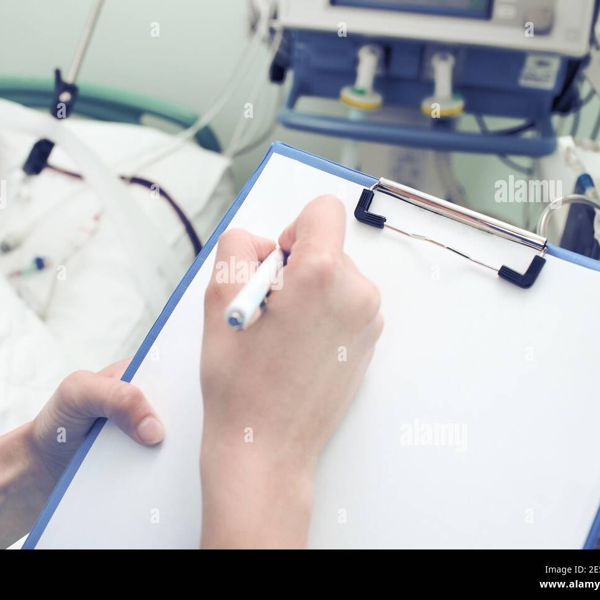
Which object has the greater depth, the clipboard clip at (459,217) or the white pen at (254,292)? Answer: the clipboard clip
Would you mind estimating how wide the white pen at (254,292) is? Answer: 1.3cm
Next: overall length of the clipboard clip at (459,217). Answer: 11.5cm
